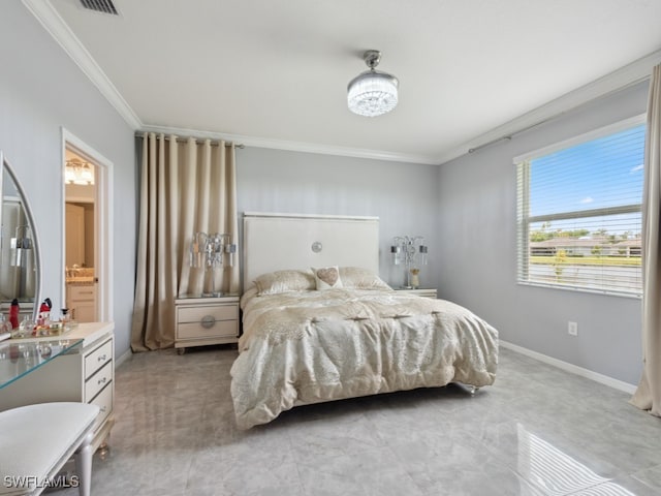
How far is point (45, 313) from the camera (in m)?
1.655
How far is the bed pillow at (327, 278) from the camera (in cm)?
371.7
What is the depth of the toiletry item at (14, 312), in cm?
161.5
